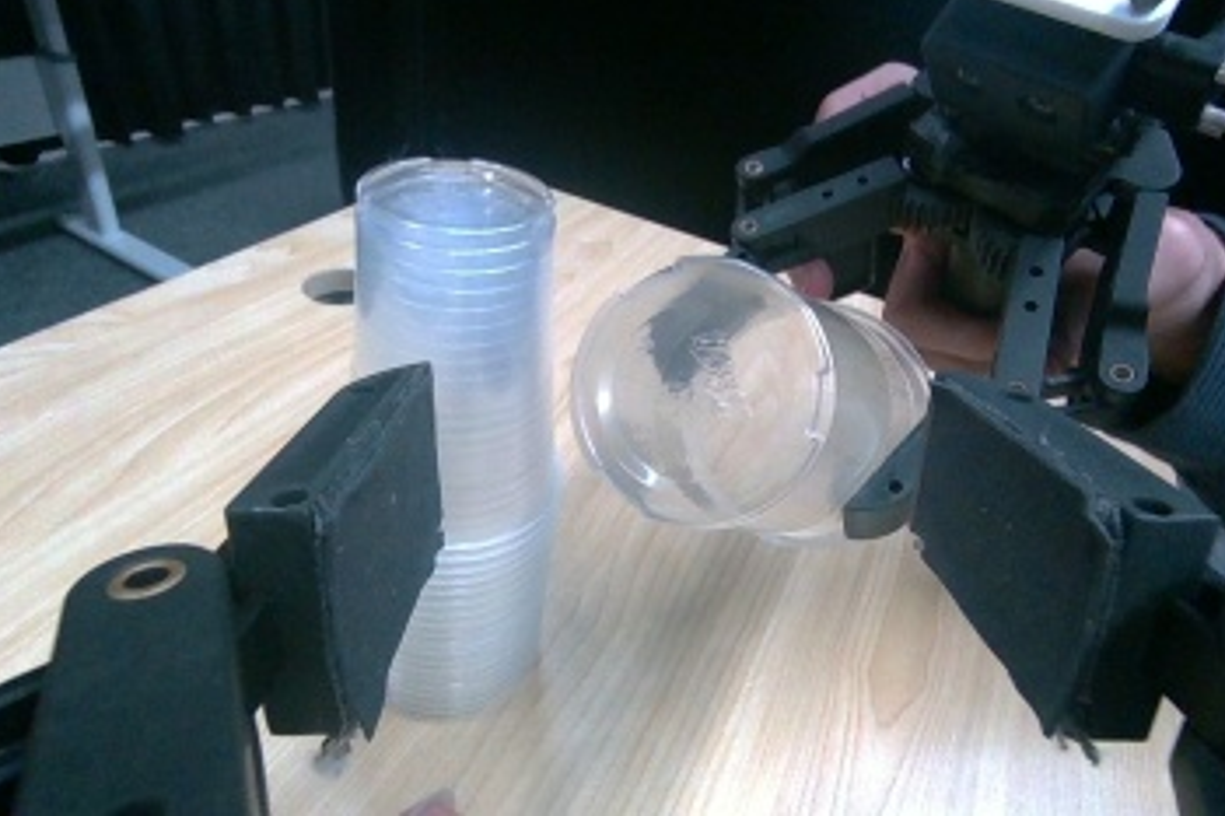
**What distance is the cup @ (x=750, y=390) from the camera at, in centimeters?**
about 13.2 cm

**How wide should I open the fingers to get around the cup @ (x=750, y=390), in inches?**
about 1.7 in

